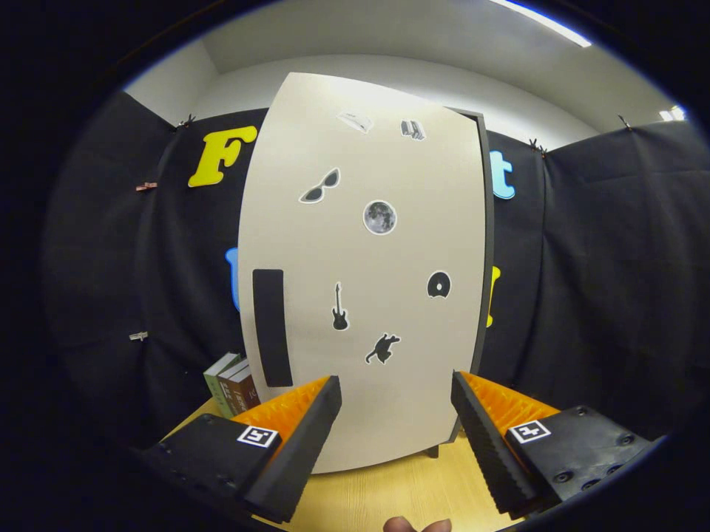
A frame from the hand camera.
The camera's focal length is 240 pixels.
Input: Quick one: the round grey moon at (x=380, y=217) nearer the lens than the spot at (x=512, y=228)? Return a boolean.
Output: True
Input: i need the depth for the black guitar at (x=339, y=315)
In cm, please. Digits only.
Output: 29.2
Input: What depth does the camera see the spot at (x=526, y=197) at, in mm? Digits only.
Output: 905
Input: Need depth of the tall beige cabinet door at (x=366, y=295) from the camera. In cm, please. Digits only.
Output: 30.2
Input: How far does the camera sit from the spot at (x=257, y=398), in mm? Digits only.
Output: 526
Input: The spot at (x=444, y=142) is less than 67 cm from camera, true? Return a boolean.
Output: True
